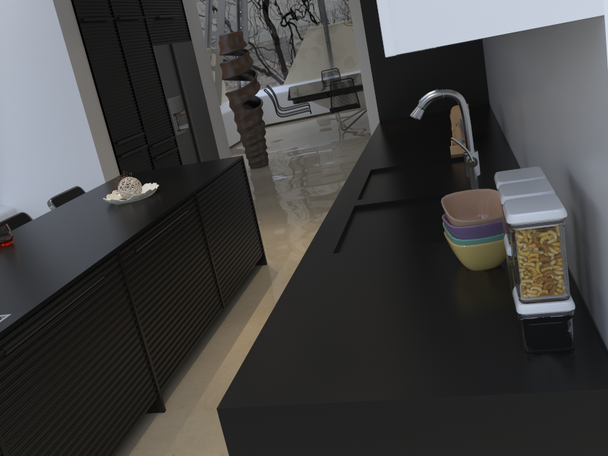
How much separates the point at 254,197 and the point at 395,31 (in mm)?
6014

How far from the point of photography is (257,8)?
12.3 metres

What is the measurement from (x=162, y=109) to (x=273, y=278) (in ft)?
9.35

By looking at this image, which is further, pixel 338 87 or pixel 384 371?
pixel 338 87

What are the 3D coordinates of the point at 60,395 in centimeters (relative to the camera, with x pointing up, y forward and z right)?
(-62, 235, -91)

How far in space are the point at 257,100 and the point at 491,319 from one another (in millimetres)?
7515

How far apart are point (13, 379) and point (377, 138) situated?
2.72 metres

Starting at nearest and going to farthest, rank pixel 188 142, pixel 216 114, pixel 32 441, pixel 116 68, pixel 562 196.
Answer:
pixel 562 196
pixel 32 441
pixel 116 68
pixel 188 142
pixel 216 114

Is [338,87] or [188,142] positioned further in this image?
[338,87]

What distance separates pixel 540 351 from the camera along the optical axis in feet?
4.33

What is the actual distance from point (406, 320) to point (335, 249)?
671mm

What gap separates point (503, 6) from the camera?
100 centimetres

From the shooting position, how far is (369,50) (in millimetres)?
4668

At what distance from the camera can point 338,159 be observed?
8.17m

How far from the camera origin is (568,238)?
64.8 inches

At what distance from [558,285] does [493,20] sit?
0.56 metres

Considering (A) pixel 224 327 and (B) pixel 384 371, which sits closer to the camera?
(B) pixel 384 371

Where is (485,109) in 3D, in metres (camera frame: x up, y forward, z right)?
(0.83, 4.40, 1.27)

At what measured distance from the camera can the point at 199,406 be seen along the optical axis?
9.99ft

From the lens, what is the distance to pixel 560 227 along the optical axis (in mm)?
1227

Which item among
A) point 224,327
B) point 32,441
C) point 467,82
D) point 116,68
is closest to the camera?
point 32,441

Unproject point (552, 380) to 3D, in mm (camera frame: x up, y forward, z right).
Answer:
(-296, 1230, 483)

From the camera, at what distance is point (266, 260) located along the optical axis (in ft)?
16.1
